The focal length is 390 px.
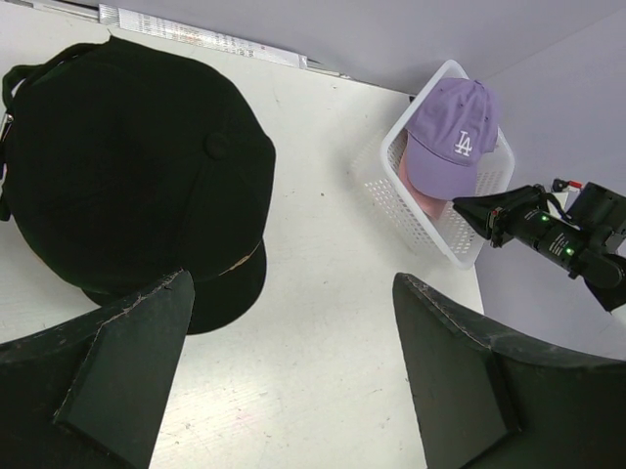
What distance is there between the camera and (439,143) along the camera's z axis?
67.3cm

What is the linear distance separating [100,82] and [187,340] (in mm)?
328

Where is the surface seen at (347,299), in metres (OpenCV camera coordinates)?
(0.068, 0.098, 0.617)

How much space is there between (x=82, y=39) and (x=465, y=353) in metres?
0.549

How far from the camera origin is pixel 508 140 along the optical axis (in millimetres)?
817

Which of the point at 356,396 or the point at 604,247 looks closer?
the point at 604,247

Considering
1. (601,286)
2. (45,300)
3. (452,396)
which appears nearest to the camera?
(452,396)

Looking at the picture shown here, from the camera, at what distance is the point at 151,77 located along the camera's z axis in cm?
22.6

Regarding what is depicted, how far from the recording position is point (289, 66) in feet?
2.082

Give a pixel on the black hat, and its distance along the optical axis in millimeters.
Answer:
(127, 176), 217 millimeters

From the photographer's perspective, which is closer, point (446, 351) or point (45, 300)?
point (446, 351)

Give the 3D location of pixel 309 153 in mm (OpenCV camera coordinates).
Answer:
(7, -137, 625)

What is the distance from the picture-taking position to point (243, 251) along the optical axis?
28.4 centimetres

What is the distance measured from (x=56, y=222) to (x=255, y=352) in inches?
13.37

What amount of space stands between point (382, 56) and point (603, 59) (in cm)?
38.7

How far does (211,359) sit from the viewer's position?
476 mm

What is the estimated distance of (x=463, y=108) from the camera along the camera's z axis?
66.9 cm

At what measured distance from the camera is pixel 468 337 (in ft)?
0.276
